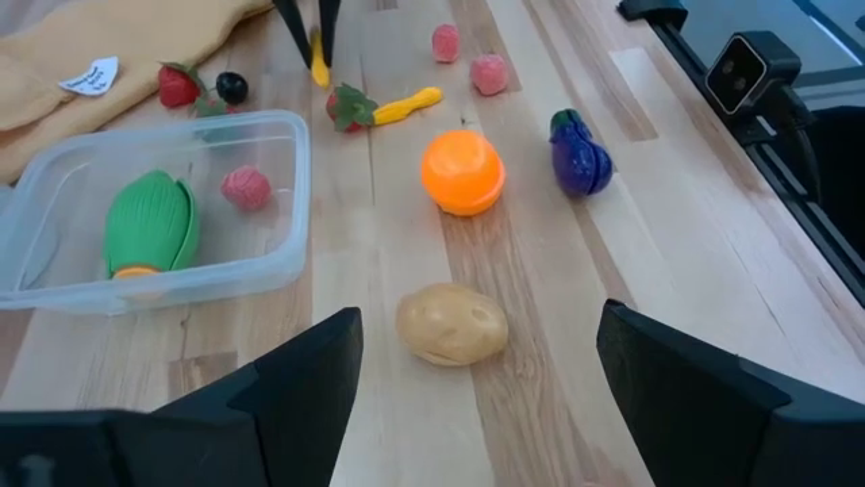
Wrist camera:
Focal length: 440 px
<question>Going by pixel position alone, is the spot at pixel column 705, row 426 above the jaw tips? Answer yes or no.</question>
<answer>no</answer>
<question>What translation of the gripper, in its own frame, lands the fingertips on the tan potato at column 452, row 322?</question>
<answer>left by 0.3 centimeters; down by 5.6 centimeters; forward by 10.1 centimeters</answer>
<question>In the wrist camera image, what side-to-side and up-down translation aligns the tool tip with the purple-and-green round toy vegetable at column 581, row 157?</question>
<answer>right by 8.3 centimeters; up by 1.4 centimeters</answer>
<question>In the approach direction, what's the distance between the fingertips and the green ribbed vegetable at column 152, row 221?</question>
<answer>about 15.0 centimeters</answer>
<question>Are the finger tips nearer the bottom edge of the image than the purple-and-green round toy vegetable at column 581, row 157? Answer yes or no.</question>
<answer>yes</answer>
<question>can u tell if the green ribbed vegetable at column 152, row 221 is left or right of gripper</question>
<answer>left</answer>
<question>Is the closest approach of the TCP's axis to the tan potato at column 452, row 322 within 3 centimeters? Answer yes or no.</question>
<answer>no</answer>
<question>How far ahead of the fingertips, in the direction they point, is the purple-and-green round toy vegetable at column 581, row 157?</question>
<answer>about 18.9 centimeters</answer>
